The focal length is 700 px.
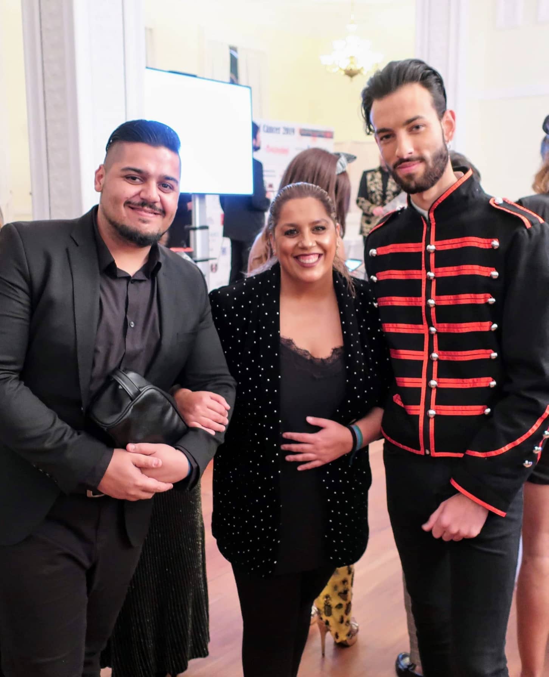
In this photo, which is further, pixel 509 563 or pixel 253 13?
pixel 253 13

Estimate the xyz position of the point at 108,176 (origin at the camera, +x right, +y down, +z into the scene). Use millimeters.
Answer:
(-372, -363, 1574)

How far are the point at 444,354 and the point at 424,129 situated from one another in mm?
507

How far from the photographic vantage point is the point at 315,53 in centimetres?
1086

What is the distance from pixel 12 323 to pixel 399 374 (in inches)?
34.0

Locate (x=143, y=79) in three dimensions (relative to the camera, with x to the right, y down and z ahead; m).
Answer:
(-0.59, -1.16, 3.16)

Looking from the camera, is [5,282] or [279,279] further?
[279,279]

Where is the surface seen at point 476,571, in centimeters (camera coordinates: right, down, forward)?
(44, 51, 153)

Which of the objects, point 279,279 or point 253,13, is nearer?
point 279,279

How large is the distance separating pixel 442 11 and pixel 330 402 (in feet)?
9.32

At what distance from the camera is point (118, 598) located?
170 cm

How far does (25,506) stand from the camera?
150 cm

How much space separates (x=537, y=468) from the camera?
2.00 metres

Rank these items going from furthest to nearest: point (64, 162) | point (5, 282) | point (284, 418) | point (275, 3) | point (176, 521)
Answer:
1. point (275, 3)
2. point (64, 162)
3. point (176, 521)
4. point (284, 418)
5. point (5, 282)

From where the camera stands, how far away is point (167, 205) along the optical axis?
1592mm

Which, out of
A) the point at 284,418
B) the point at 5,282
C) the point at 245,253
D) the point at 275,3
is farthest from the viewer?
the point at 275,3

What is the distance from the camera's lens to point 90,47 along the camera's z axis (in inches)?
119

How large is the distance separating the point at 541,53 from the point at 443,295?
11.0 ft

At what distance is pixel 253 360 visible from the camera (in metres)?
1.82

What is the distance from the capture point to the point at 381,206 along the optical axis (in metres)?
5.53

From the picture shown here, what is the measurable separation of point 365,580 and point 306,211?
1940 mm

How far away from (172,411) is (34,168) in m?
2.04

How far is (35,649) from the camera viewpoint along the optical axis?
152 centimetres
